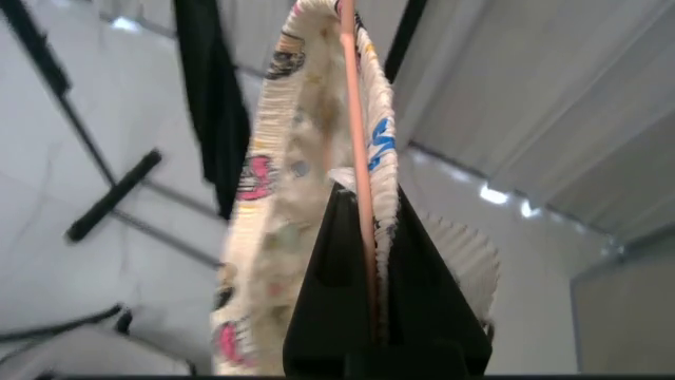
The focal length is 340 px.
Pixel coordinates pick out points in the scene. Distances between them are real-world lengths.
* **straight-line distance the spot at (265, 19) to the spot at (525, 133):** 1133 millimetres
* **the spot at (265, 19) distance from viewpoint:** 1398 millimetres
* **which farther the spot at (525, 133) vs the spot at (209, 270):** the spot at (525, 133)
